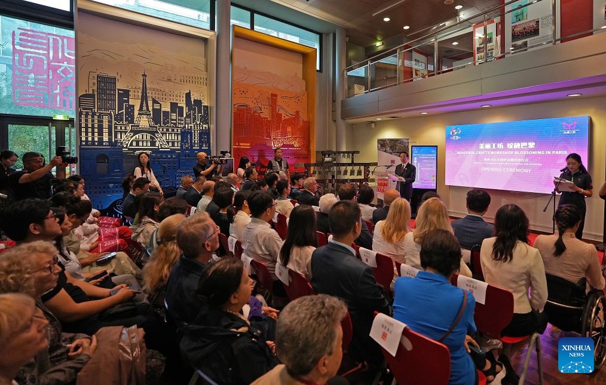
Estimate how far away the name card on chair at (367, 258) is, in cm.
277.3
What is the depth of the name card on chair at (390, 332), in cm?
154.1
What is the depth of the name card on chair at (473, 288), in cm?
201.4
